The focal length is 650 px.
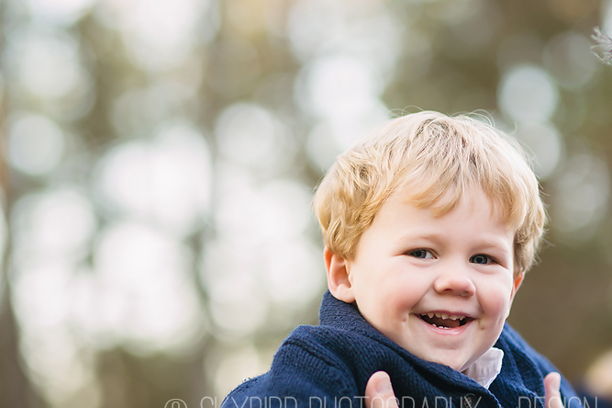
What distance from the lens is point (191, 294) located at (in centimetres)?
1135

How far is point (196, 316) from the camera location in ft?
37.1

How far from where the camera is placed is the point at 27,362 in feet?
37.1

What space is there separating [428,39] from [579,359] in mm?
5894

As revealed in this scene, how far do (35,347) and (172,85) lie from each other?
5181 mm

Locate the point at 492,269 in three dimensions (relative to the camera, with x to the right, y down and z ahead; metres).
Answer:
(0.53, 0.19, 1.86)

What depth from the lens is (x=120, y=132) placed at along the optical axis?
12.0 meters

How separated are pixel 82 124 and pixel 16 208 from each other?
207cm

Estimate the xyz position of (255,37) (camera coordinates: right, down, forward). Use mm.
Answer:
(-941, -3111, 12114)

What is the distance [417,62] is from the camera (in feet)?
37.3

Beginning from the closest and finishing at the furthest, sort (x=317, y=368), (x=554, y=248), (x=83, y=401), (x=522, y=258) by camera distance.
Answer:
(x=317, y=368), (x=522, y=258), (x=554, y=248), (x=83, y=401)

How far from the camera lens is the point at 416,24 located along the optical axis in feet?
37.5

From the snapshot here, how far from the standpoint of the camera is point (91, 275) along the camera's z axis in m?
11.6

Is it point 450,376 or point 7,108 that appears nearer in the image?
point 450,376

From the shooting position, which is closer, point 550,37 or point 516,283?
point 516,283

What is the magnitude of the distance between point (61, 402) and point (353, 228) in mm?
12274

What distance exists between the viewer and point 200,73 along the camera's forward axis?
39.0 feet

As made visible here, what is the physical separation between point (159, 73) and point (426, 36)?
4875 millimetres

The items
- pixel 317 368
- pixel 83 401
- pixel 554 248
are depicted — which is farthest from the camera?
pixel 83 401

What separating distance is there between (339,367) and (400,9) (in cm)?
1061

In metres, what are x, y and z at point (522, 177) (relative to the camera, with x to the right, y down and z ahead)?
(0.66, -0.08, 1.98)

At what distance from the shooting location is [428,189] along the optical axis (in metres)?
1.83
